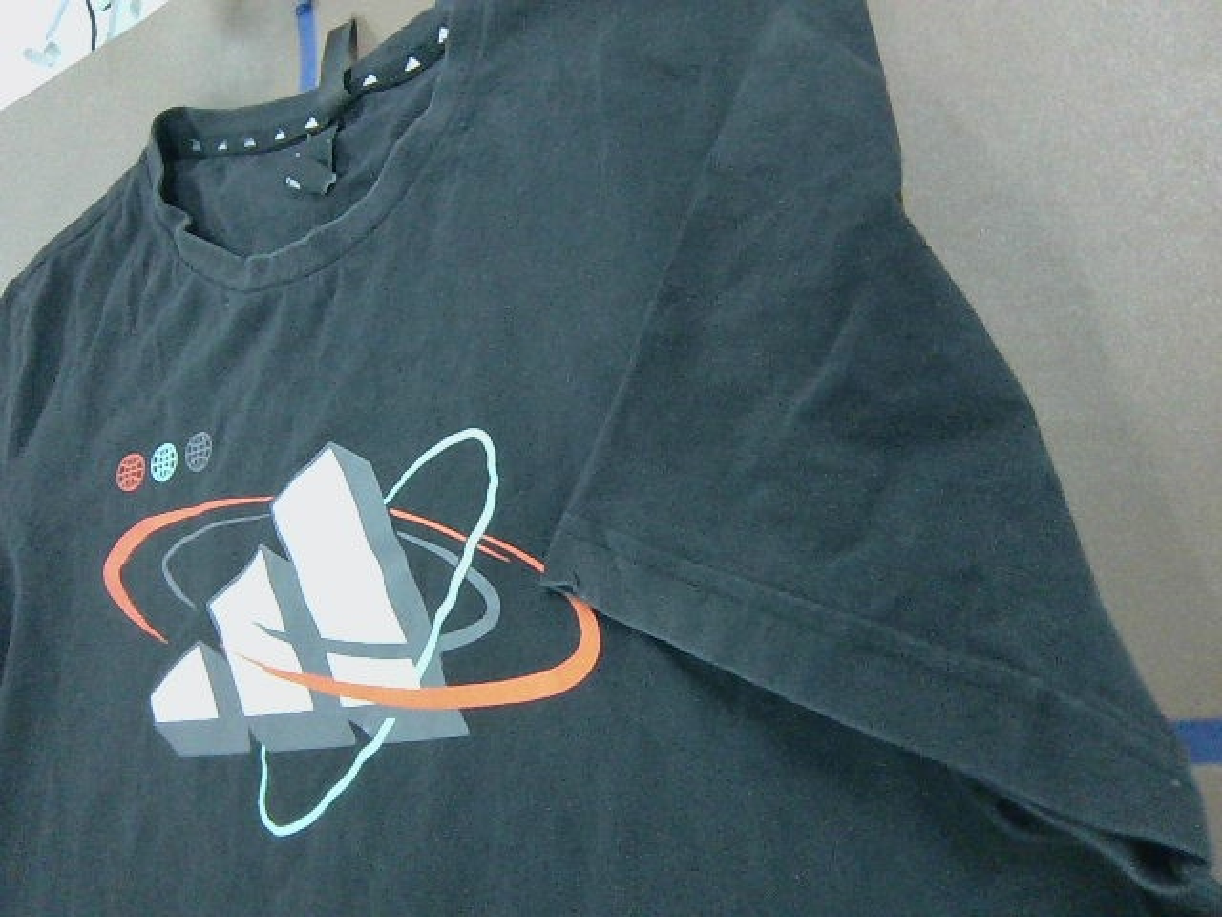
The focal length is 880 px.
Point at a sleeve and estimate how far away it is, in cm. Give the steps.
Pixel: (816, 501)
Edge pixels: (613, 618), (1038, 437)
Apparent size = sqrt((1038 - 613)^2 + (618 - 437)^2) = 462 px
True size ≈ 12.9 cm
Distance = focal length * true size / apparent size = 880 * 12.9 / 462 = 24.6 cm
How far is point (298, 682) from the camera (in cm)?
33.4
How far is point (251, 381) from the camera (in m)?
0.380
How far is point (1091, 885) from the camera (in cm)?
20.3
